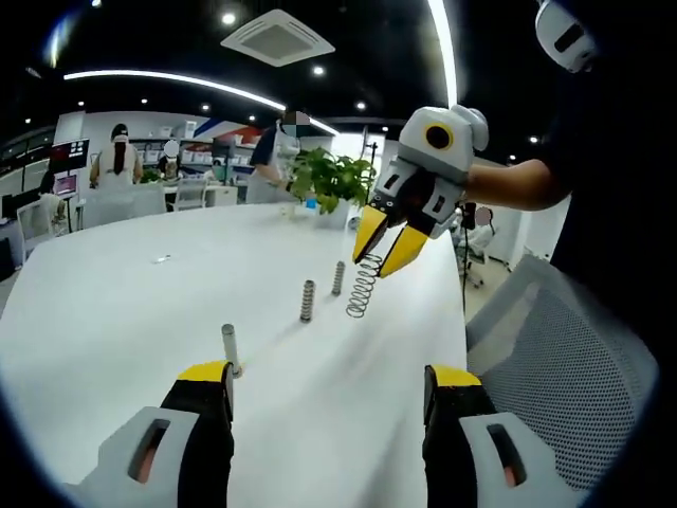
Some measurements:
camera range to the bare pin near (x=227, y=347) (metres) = 0.170
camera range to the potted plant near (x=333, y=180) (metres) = 0.835
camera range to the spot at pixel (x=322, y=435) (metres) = 0.141
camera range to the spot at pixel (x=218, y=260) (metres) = 0.433
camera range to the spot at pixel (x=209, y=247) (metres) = 0.501
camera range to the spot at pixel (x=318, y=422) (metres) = 0.153
